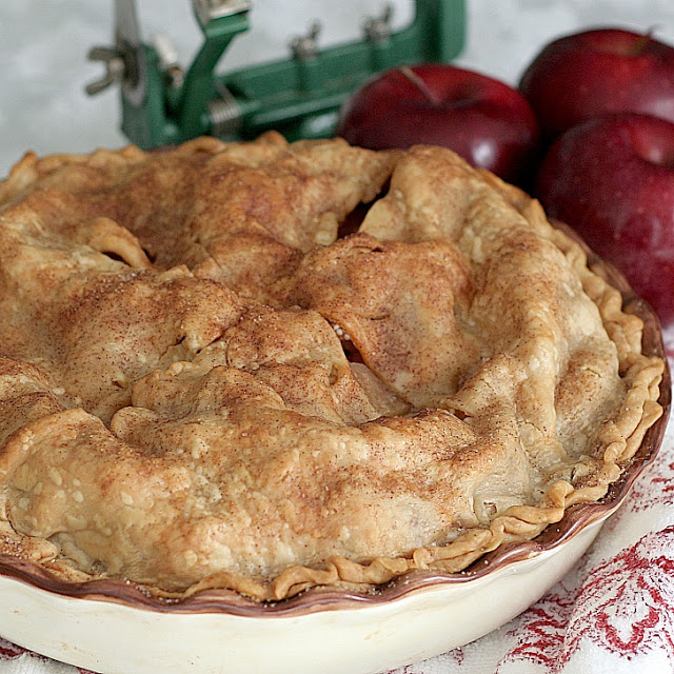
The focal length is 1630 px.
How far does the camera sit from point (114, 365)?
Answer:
52.7 centimeters
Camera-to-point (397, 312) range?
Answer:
54.9 centimeters
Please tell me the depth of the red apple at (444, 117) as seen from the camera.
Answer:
65.1 centimeters
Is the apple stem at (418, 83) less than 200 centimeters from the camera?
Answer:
Yes
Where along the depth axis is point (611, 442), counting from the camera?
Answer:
52.0 centimeters
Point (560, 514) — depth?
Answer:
49.7 centimeters
